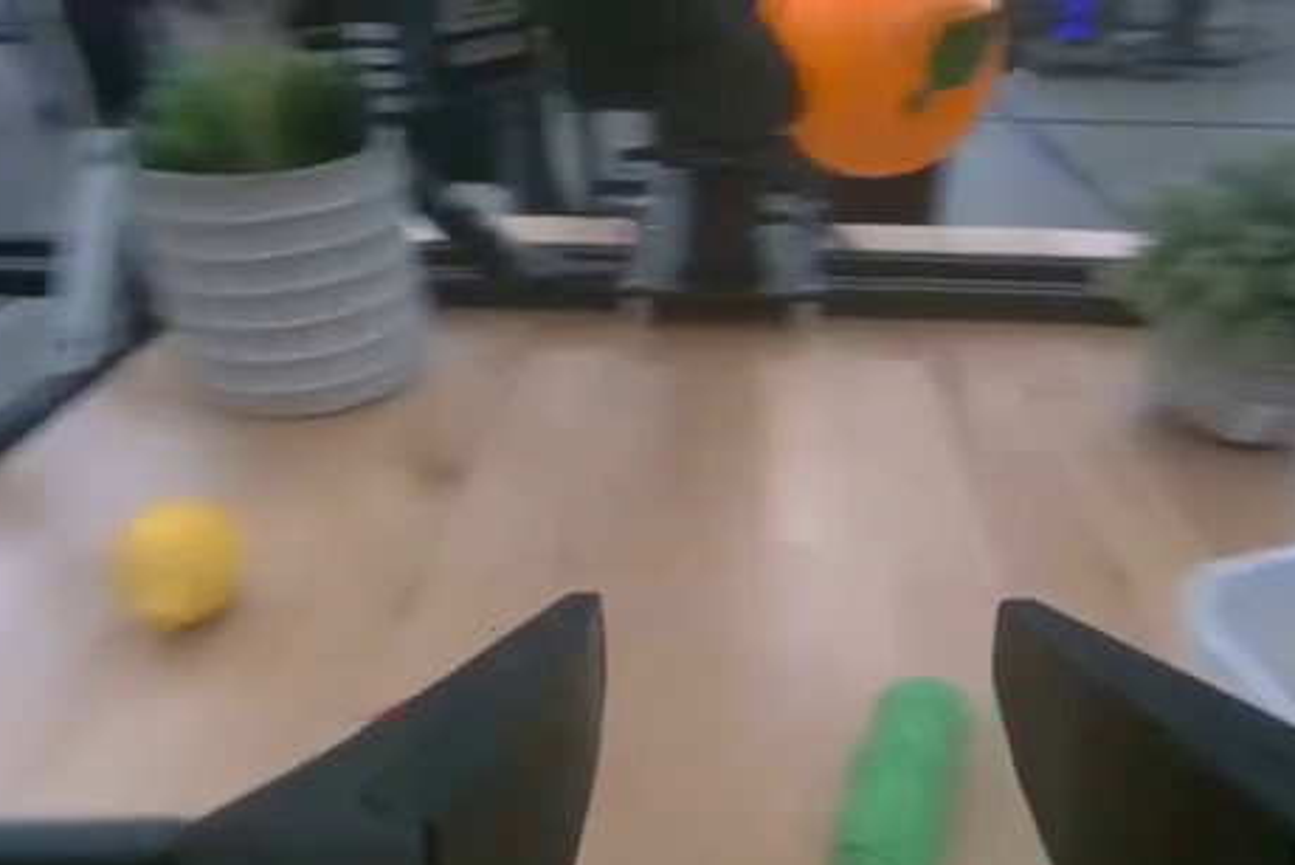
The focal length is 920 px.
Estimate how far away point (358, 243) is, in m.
0.451
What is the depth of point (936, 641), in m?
0.351
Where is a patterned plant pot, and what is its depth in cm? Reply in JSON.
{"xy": [280, 266], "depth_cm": 43.2}
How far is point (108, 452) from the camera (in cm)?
44.9
